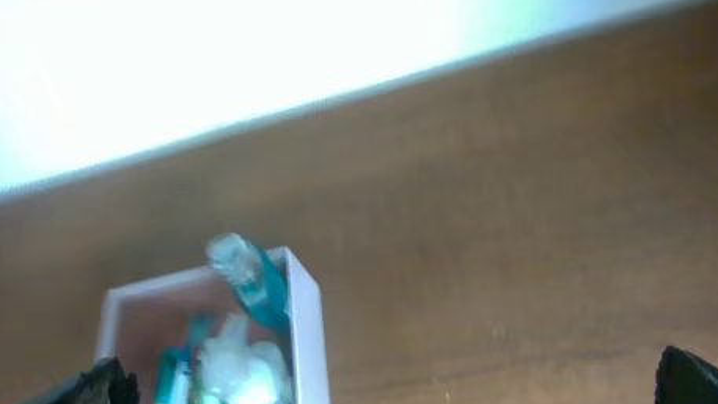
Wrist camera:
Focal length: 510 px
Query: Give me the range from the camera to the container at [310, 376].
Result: About 45 centimetres from the camera.
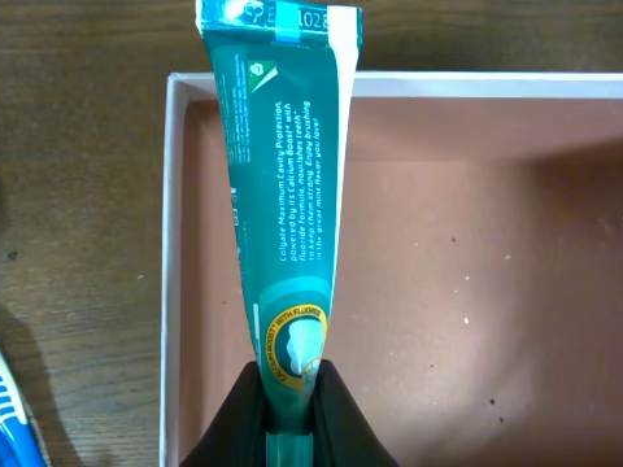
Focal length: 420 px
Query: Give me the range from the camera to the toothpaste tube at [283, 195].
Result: About 8 centimetres from the camera.
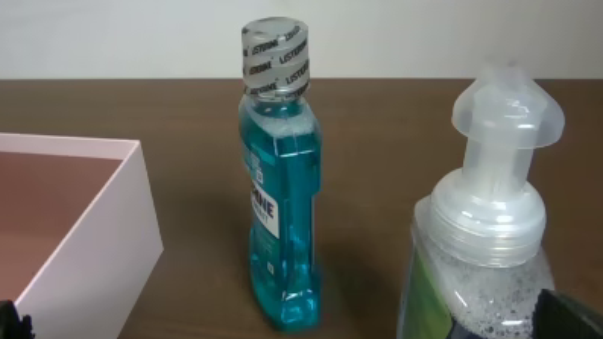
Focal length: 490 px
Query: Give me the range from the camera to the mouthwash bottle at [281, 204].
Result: About 24 centimetres from the camera.
